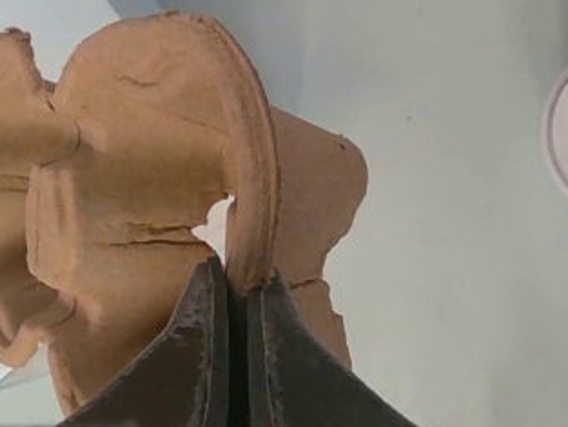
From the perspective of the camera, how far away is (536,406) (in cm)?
47.7

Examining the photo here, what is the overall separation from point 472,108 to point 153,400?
0.434 meters

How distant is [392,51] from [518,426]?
243 millimetres

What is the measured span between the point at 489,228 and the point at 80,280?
368 mm

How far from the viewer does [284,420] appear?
7.8 centimetres

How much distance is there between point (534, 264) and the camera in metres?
0.477

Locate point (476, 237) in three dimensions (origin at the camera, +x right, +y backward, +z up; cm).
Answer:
(11.8, -48.7, -1.4)

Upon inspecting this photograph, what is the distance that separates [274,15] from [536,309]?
253 mm

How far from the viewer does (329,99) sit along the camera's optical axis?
0.516 meters

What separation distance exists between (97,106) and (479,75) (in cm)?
36.9

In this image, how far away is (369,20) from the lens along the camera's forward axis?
1.668 ft

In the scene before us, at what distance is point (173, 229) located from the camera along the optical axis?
16.3cm

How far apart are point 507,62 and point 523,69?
0.42 inches

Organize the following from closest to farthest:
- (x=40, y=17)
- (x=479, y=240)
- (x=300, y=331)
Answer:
(x=300, y=331) < (x=40, y=17) < (x=479, y=240)

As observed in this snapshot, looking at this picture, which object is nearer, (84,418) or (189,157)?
(84,418)

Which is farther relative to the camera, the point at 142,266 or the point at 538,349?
the point at 538,349

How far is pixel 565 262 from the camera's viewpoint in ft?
1.549

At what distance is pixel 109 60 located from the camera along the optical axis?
0.509 feet

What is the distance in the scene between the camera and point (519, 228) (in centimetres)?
48.0

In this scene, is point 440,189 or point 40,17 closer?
point 40,17

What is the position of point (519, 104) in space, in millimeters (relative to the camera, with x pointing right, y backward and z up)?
(143, -480, 66)

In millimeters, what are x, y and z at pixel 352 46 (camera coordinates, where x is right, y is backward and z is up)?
(45, -511, 109)

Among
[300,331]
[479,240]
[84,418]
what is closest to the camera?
[84,418]
